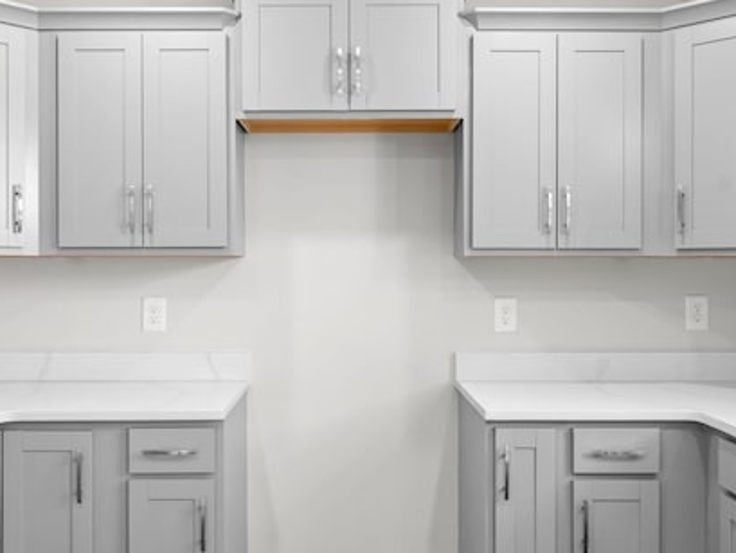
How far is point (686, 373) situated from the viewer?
2.65 metres

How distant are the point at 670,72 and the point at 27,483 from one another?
2457mm

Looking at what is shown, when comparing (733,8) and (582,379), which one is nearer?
(733,8)

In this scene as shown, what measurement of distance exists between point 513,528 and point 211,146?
1568 millimetres

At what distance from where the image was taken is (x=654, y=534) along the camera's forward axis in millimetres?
2124

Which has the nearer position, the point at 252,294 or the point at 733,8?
the point at 733,8

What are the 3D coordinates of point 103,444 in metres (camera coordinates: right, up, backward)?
(-0.81, -0.51, -2.07)

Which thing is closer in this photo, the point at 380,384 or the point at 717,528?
the point at 717,528

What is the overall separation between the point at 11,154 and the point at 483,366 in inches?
73.0

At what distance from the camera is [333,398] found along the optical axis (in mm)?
2658

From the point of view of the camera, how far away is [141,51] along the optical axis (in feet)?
7.49

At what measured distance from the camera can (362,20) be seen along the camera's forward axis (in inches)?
88.8

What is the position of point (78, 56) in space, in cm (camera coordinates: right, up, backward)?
(-100, 76, -228)

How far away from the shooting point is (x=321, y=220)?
8.63 feet

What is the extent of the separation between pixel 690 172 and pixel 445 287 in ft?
3.10

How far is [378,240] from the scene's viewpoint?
8.67ft

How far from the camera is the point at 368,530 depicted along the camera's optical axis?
2.67 m

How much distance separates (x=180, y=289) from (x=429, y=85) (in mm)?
1215

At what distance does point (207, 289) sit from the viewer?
104 inches

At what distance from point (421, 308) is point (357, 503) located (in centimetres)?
79

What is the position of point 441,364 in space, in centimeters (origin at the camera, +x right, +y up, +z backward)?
(29, -34, -266)
